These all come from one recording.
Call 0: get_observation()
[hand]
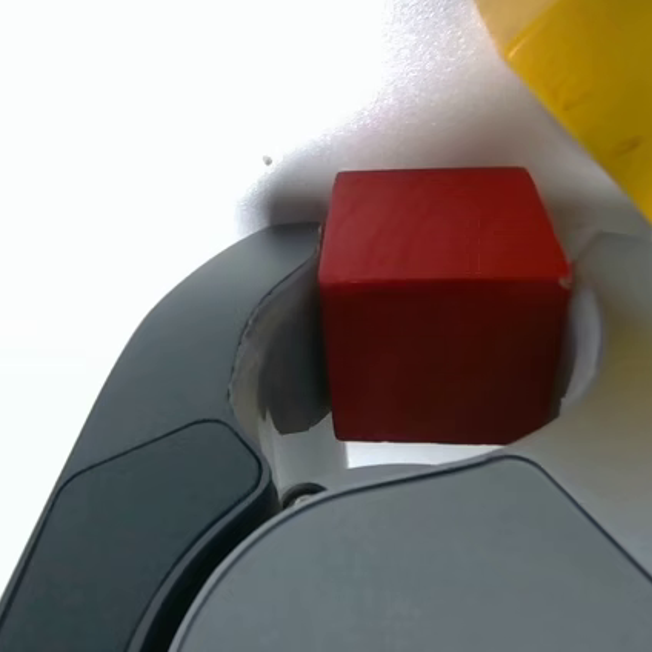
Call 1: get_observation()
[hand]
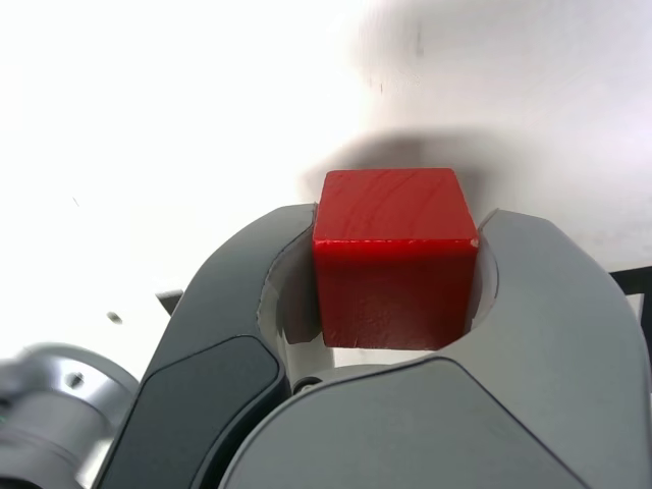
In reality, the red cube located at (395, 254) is 39 mm wide.
